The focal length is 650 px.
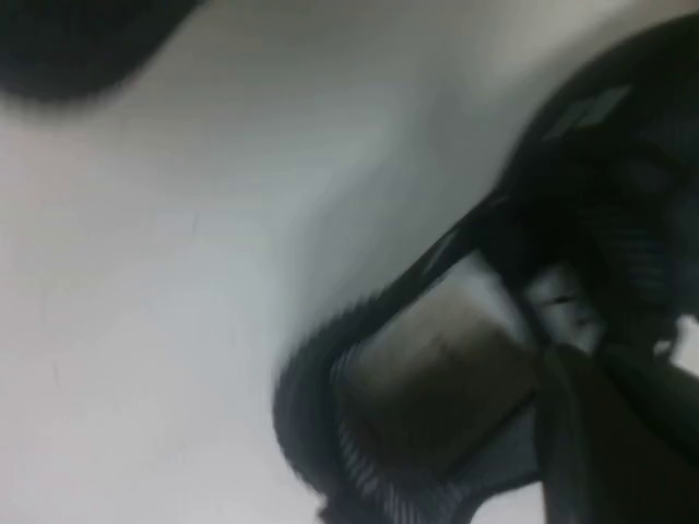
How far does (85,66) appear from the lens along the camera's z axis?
26.9cm

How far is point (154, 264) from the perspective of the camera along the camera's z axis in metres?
0.27

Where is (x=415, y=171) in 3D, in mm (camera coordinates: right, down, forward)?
(31, -40, 271)

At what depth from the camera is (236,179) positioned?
26.9 centimetres

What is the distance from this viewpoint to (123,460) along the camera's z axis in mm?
267

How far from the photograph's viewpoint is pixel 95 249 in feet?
0.88

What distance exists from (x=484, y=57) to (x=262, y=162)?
101mm

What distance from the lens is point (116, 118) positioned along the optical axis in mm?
269

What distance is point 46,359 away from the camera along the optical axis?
267mm

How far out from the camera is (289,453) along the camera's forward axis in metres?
0.27

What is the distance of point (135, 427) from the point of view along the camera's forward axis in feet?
0.88

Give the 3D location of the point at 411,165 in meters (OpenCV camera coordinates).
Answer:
(0.029, -0.043, 0.271)

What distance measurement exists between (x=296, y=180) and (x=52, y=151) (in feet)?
0.33

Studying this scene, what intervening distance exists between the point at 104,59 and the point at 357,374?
0.540ft

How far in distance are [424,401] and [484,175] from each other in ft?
0.31

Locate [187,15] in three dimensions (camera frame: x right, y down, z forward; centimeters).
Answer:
(-6.2, -10.4, 27.1)

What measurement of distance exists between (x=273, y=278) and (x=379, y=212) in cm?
5.1

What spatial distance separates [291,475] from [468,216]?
128mm
